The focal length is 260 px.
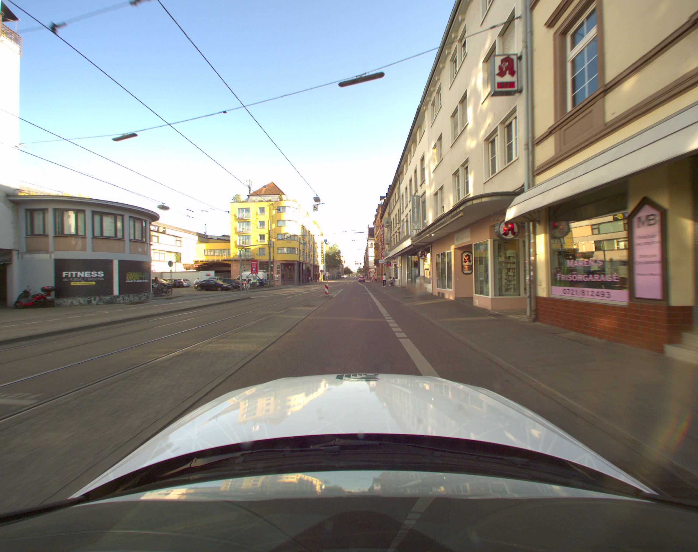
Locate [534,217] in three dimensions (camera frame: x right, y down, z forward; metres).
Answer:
(4.95, -1.55, 7.17)

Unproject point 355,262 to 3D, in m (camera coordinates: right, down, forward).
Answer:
(0.52, -3.59, 78.30)

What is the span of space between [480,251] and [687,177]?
657cm

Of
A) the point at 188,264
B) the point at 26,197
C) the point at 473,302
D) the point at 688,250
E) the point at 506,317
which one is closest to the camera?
the point at 688,250

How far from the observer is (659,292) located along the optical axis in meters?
4.35

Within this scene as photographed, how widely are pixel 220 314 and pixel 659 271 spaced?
13.5 metres

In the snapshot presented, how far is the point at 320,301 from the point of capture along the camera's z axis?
51.7 feet

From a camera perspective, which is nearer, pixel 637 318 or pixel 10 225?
pixel 637 318

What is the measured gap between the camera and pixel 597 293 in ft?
18.3

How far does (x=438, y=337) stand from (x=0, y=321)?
1838 cm

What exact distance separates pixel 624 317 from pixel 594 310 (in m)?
0.64

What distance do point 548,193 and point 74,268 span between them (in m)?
24.0

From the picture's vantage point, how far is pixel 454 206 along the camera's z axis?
9.08 m

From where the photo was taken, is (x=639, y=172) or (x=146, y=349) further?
(x=146, y=349)

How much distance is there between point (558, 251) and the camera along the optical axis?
711 centimetres

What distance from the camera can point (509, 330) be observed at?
6.61 metres

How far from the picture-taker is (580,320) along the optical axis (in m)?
5.88

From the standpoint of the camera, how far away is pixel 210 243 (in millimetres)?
54087

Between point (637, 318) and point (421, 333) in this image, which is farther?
point (421, 333)

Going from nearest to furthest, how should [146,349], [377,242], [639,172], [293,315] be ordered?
[639,172] → [146,349] → [293,315] → [377,242]

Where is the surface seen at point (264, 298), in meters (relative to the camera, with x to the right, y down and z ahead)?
(-6.87, 1.84, 20.09)

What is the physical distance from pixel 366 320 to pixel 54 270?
20092 mm

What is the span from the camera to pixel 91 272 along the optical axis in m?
16.6
